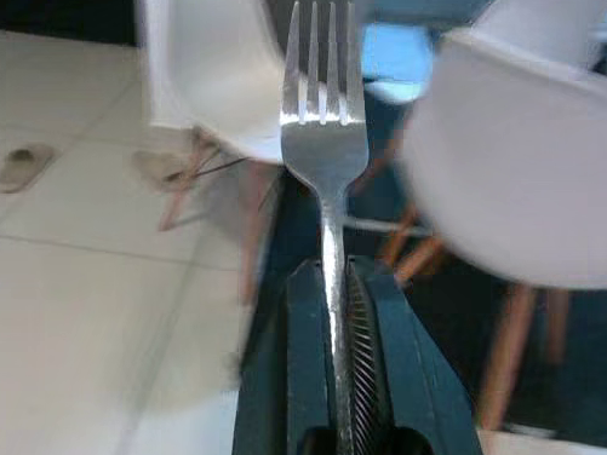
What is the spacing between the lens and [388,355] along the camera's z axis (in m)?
0.075

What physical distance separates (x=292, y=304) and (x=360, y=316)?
0.038 ft

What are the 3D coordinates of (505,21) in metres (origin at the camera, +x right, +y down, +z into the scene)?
(0.356, -0.365, 0.871)

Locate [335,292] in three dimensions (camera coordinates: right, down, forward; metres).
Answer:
(0.006, 0.012, 0.095)

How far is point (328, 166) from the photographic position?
0.120 m

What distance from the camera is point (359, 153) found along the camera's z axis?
0.122m

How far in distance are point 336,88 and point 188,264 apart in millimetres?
1096

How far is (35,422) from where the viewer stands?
843mm

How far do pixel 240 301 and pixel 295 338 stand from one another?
3.446ft

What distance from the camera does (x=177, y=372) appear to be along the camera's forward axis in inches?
37.25

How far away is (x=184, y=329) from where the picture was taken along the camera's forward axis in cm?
102.3

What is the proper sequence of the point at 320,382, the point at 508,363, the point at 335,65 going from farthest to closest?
the point at 508,363 → the point at 335,65 → the point at 320,382

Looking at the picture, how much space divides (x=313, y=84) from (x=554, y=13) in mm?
942

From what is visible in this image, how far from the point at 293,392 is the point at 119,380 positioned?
37.55 inches

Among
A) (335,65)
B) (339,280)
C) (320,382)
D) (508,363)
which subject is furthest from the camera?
(508,363)

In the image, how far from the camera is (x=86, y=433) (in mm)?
841

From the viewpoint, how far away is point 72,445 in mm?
824

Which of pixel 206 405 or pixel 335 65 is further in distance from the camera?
pixel 206 405

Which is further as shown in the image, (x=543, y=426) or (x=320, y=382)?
(x=543, y=426)

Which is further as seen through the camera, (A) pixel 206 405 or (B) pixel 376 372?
(A) pixel 206 405

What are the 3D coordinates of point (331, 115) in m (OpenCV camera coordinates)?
(0.007, -0.029, 0.126)

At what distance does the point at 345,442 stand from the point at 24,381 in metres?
1.005

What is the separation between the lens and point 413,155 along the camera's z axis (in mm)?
861
